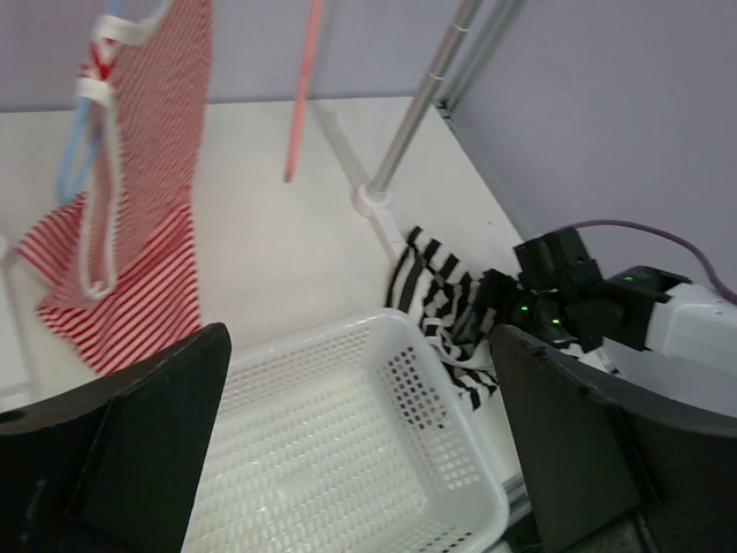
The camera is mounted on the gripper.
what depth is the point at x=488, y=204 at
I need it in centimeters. Its depth is about 85.1 cm.
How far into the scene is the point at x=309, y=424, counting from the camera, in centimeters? It's roughly 53.2 cm from the lens.
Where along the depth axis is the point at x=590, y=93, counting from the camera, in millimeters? Around 746 mm.
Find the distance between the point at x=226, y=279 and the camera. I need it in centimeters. It's about 59.0 cm away.
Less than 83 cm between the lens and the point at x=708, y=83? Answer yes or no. Yes
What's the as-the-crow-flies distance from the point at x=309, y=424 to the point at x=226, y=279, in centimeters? Just about 21.6 cm.
